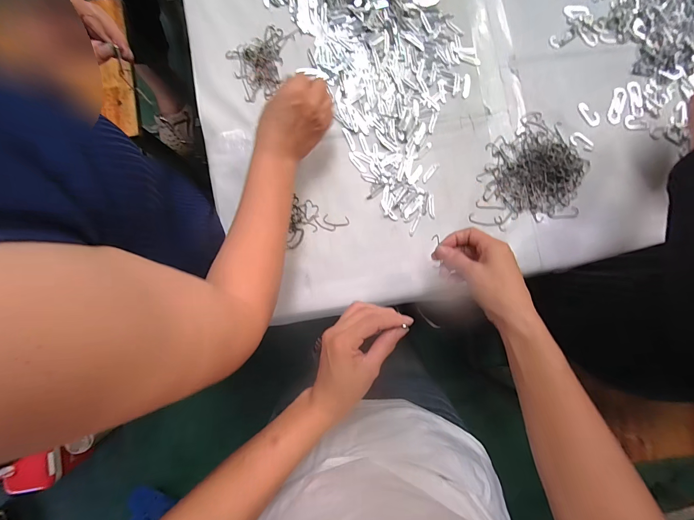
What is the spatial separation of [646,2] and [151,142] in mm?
903

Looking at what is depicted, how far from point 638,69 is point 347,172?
1.534ft

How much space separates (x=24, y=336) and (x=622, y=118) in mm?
692

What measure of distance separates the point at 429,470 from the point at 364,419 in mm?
90

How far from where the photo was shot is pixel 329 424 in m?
0.32

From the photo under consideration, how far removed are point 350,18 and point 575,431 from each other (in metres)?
0.57

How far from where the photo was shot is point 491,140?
47.5 cm

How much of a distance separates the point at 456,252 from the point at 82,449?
1.32 m

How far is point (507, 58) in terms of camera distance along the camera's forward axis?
48.6 cm

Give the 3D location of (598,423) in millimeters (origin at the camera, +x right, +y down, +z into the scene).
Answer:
(217, 141, 276)

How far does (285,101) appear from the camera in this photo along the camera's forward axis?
0.35m

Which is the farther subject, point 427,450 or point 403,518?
point 427,450

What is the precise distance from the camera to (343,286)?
46.3 centimetres

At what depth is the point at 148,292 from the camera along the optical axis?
196 millimetres

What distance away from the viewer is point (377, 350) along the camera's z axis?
328 millimetres

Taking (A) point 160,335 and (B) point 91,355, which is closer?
(B) point 91,355

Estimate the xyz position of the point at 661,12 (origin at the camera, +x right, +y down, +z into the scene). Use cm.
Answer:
(46.9, -37.0, 47.9)

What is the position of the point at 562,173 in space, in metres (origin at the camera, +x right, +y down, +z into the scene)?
(0.304, -0.121, 0.452)

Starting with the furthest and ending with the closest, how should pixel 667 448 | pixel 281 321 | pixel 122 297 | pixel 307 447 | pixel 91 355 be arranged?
pixel 667 448
pixel 281 321
pixel 307 447
pixel 122 297
pixel 91 355

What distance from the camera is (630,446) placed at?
602mm

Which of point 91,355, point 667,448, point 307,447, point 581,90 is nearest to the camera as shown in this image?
point 91,355

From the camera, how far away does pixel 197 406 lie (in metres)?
1.19

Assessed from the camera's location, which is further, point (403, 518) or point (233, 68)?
point (233, 68)
